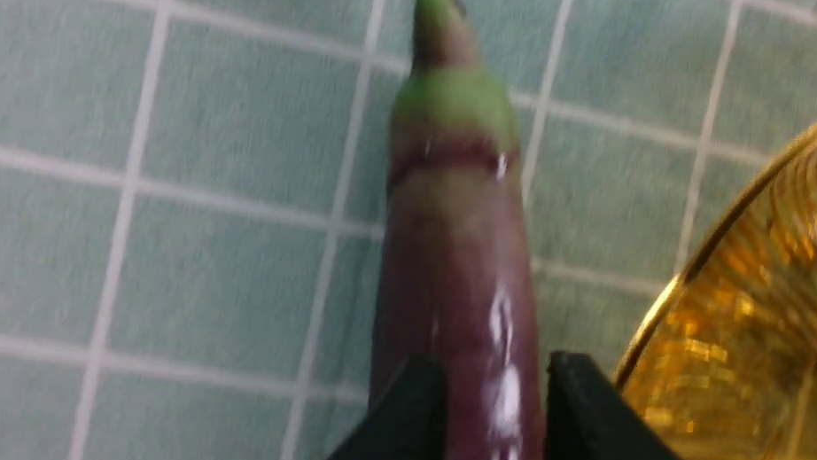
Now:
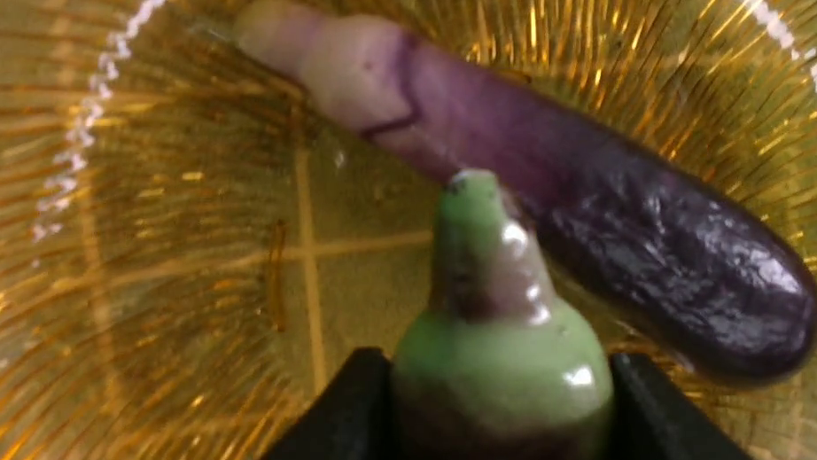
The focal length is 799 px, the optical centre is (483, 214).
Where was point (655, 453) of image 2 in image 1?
on the gripper
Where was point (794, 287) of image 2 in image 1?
out of view
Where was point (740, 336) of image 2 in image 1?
out of view
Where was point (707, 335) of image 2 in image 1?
out of view
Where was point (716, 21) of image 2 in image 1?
out of view
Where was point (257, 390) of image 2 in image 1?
out of view
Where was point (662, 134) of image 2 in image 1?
out of view
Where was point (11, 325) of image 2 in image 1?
out of view
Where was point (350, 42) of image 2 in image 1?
out of view
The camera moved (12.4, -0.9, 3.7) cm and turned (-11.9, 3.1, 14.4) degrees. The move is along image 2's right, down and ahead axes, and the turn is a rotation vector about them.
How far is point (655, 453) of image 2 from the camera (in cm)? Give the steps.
Match in image 1: it moves with the camera, so can't triangulate
Estimated depth ≈ 9.0 cm
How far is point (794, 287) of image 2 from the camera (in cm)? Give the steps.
Match in image 1: out of view, so can't triangulate
Estimated depth ≈ 20.0 cm
